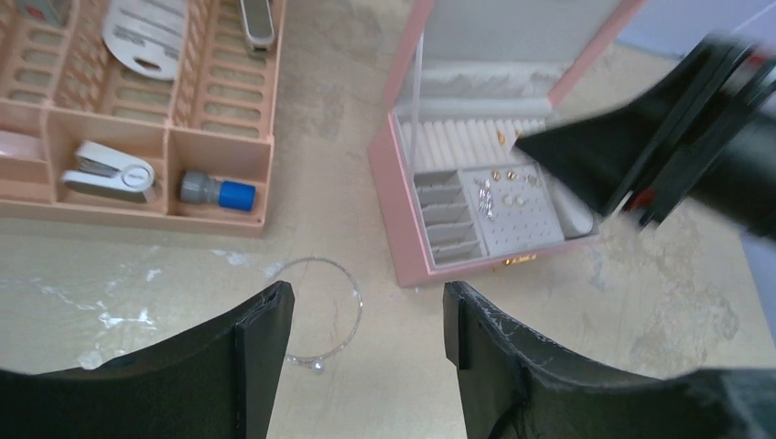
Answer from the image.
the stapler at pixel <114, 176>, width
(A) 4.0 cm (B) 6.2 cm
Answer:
(A) 4.0 cm
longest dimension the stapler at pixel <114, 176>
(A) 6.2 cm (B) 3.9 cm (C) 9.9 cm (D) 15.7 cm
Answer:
(A) 6.2 cm
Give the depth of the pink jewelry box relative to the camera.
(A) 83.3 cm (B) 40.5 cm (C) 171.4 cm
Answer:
(B) 40.5 cm
